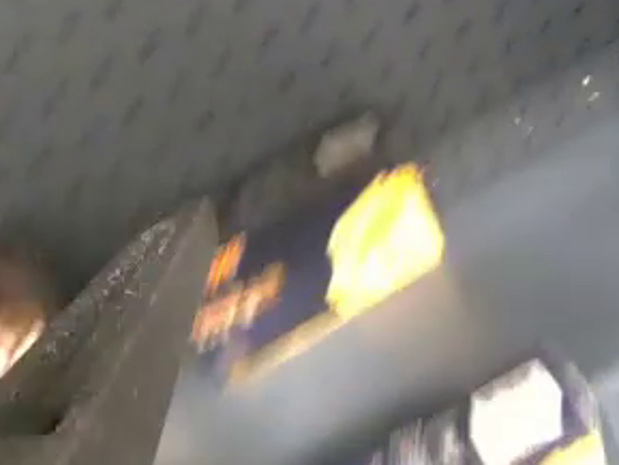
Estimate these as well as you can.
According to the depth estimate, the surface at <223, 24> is 13.9in from the camera.
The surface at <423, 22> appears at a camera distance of 15.0in.
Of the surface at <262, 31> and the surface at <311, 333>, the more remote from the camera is the surface at <311, 333>.
